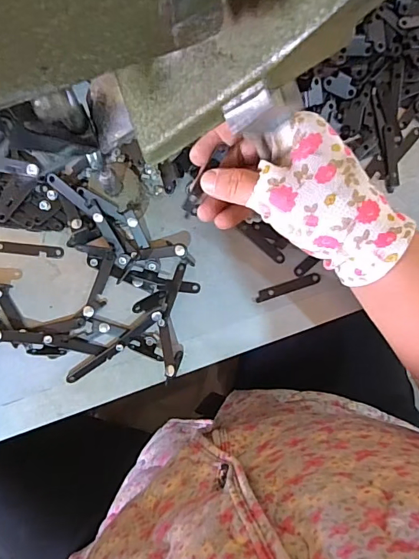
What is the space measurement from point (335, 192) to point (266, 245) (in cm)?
10.8

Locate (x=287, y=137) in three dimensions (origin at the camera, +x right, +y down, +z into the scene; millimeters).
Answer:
(47, -85, 269)

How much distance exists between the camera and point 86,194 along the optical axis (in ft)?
1.116

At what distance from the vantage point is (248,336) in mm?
352

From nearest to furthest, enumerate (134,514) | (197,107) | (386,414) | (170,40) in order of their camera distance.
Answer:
1. (170,40)
2. (197,107)
3. (134,514)
4. (386,414)

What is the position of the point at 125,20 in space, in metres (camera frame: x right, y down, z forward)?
(-0.019, -0.059, 0.102)

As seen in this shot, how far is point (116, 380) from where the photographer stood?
34.2 cm

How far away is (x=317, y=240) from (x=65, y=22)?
0.200 meters

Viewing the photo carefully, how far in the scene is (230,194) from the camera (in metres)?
0.278

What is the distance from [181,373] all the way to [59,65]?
0.890 feet

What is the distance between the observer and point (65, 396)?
34.2 cm

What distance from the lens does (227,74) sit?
148 millimetres

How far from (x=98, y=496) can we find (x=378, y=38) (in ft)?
1.693

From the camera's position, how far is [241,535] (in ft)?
0.781

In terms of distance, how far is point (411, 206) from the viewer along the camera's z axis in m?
0.367

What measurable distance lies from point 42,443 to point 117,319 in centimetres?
22.7

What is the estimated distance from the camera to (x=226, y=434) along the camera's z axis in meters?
0.334

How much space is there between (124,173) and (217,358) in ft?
0.532

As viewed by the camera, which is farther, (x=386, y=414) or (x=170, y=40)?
(x=386, y=414)

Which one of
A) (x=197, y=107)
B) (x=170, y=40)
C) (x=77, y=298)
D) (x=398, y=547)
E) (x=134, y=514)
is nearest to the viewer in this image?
(x=170, y=40)

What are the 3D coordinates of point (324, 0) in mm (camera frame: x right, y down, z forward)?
(30, -73, 120)

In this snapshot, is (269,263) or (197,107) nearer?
(197,107)
